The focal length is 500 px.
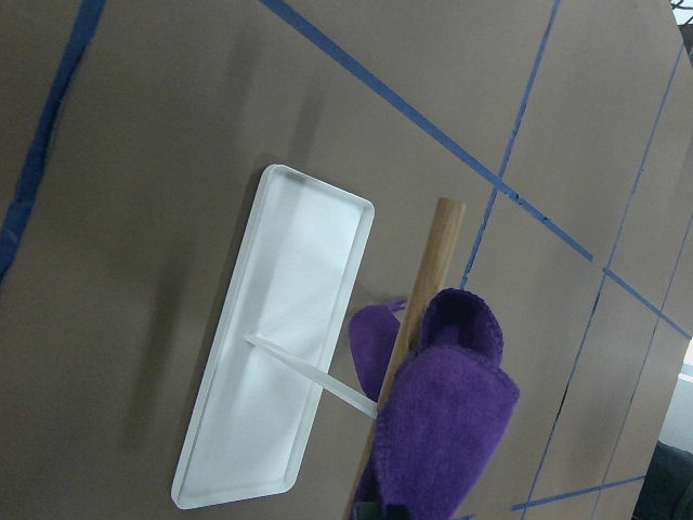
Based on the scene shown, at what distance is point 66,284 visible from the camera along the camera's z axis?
10.56 inches

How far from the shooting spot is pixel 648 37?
72.4 cm

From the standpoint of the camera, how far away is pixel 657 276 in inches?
40.59

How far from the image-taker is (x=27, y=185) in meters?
0.246

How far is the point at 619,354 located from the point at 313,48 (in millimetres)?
896

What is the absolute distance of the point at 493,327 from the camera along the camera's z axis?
9.82 inches

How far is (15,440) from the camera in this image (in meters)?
0.268

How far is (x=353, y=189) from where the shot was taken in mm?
396

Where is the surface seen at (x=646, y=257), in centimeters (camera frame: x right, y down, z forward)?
(56.6, -1.1, 94.9)

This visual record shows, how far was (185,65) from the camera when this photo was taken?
28.5 centimetres

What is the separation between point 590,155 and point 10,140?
66.5cm

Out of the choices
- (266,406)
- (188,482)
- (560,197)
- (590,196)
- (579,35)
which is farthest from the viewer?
(590,196)

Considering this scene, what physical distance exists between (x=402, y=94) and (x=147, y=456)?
1.066ft

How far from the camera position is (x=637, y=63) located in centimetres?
71.8

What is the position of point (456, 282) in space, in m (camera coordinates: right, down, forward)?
(0.114, 0.020, 0.526)

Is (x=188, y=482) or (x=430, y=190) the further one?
(x=430, y=190)

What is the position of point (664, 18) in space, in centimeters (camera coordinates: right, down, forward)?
(47.9, -36.8, 75.4)

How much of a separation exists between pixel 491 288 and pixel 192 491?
1.234ft

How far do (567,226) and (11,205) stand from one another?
635 millimetres

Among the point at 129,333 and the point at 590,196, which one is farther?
the point at 590,196

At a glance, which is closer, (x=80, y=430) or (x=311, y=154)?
(x=80, y=430)

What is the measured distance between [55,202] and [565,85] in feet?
1.817

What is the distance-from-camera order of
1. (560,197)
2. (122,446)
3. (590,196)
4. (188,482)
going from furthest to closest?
(590,196) > (560,197) > (188,482) > (122,446)
